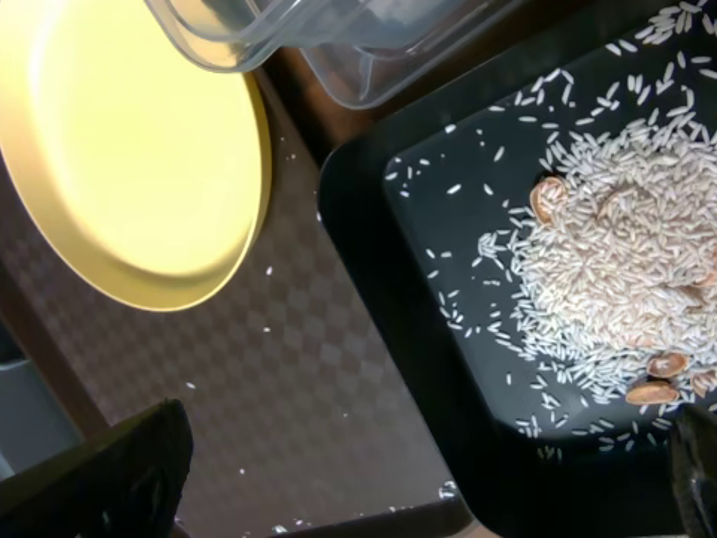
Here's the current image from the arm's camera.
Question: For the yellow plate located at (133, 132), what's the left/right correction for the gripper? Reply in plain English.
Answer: Close to 16.2 centimetres left.

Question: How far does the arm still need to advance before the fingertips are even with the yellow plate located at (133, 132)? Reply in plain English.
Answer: 20.1 centimetres forward.

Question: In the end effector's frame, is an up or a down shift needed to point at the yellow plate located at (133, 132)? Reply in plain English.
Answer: Go up.

